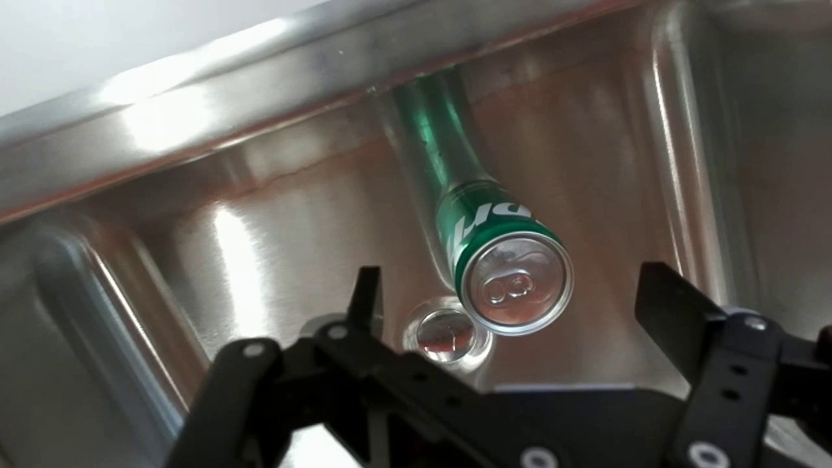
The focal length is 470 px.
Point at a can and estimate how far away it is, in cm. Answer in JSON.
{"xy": [509, 264], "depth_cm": 22.1}
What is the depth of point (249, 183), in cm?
29.2
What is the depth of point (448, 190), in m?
0.303
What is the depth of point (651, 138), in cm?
29.3
